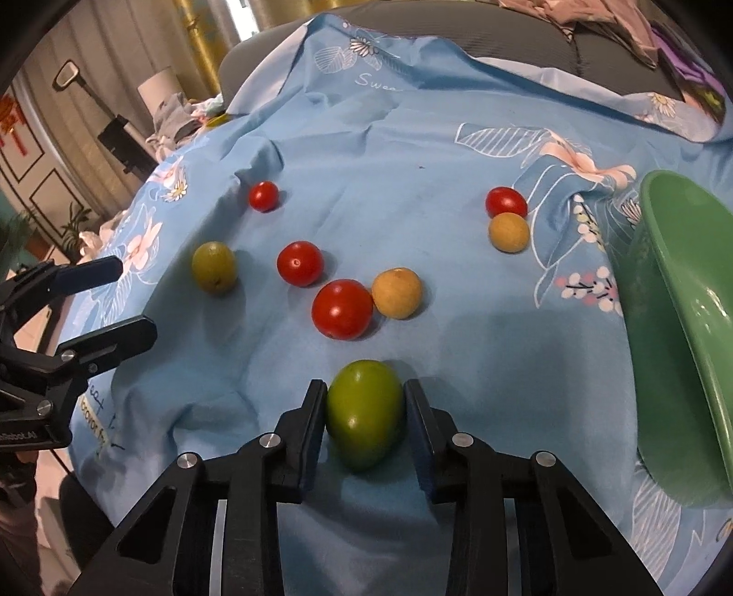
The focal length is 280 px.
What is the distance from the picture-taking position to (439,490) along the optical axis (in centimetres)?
6.1

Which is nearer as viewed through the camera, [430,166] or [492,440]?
[492,440]

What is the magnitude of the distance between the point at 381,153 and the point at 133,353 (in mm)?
246

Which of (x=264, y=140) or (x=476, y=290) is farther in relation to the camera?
(x=264, y=140)

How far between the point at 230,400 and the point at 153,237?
248 millimetres

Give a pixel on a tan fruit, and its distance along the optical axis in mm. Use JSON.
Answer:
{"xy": [396, 292], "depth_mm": 136}

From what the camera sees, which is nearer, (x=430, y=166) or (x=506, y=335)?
(x=506, y=335)

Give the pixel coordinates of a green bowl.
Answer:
(679, 321)

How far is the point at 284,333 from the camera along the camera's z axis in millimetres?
158

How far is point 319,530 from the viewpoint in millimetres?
83

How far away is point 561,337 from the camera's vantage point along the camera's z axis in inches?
4.32

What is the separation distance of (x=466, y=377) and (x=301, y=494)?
9.1 cm

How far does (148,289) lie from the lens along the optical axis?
21.2 centimetres

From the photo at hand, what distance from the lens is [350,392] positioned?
0.327 ft

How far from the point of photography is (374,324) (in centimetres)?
15.0

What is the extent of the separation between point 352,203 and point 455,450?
190 mm

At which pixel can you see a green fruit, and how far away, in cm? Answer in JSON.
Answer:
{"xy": [365, 419], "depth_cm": 9.3}

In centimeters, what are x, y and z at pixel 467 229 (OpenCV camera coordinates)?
(6.7, -4.7, 17.8)

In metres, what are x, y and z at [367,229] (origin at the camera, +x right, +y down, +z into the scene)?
(0.001, -0.048, 0.195)

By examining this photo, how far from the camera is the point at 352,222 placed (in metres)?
0.203
